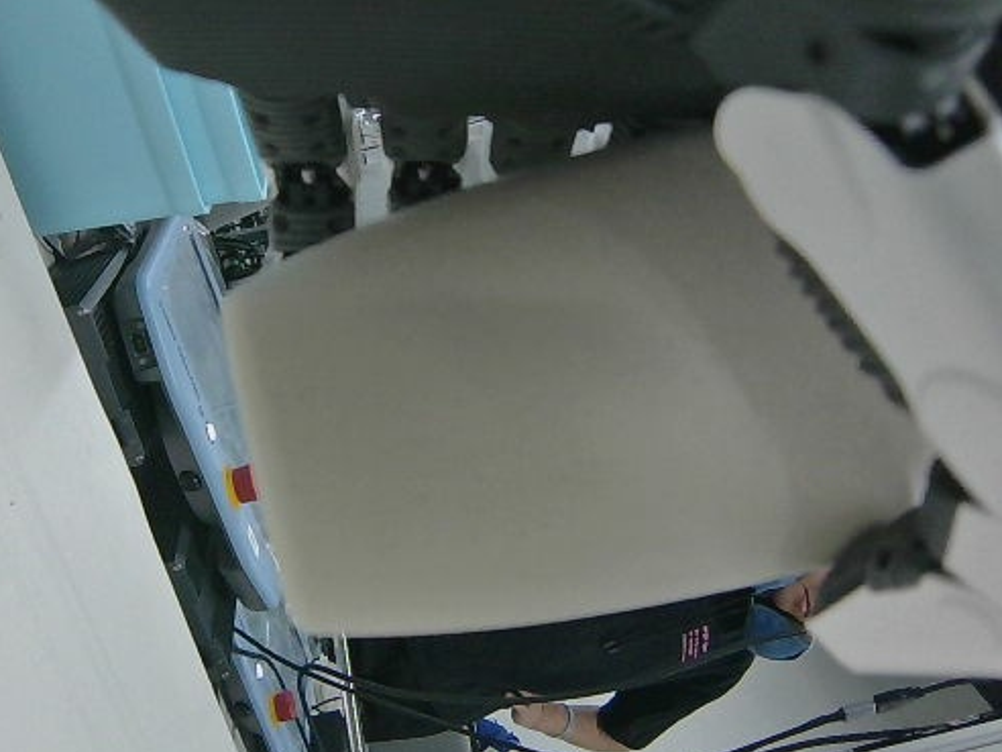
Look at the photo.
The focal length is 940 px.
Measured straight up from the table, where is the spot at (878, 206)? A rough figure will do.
9 in

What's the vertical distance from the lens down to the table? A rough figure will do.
8 in

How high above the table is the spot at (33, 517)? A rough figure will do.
0 in

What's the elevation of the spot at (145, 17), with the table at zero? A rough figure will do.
7 in

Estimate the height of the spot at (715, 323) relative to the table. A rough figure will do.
9 in

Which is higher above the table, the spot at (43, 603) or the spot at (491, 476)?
the spot at (491, 476)

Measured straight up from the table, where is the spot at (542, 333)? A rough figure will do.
8 in

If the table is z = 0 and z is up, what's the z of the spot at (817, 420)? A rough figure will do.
9 in

